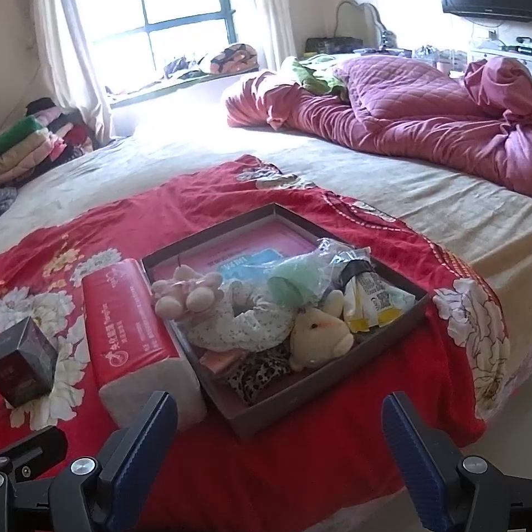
Would the claim 'the pink plush toy located at (184, 295) sits to the left of the cream plush animal located at (320, 334) from the camera's view' be accurate?
Answer: yes
Which would be the incorrect pick if the instruction was 'take the one on the left in this view', the cream plush animal located at (320, 334) or the pink plush toy located at (184, 295)?
Answer: the cream plush animal
